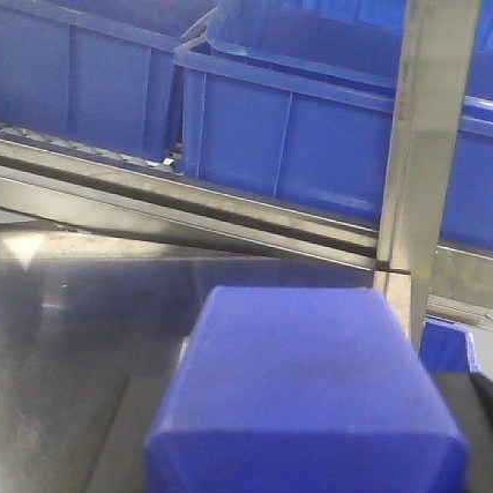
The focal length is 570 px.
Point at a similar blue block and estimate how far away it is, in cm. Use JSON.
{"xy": [305, 435], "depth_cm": 7.4}
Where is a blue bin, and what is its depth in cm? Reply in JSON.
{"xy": [84, 74], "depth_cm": 71.5}
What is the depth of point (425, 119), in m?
0.550
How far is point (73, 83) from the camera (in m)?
0.721
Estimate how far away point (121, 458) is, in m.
0.086
